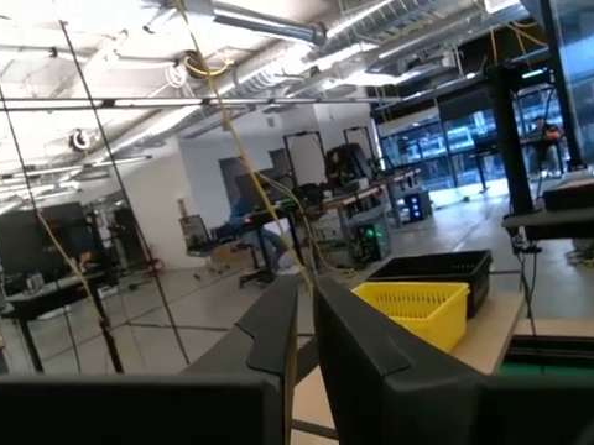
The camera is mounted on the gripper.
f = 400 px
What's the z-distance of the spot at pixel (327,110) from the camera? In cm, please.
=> Maybe 557 centimetres.
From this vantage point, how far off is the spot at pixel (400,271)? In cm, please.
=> Somewhere near 65 centimetres.
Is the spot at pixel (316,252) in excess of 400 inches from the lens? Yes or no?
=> No
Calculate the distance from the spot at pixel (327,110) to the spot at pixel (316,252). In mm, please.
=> Estimated: 2033 millimetres.
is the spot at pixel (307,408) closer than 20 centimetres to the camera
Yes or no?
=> No
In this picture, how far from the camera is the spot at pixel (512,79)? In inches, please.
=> About 40 inches.
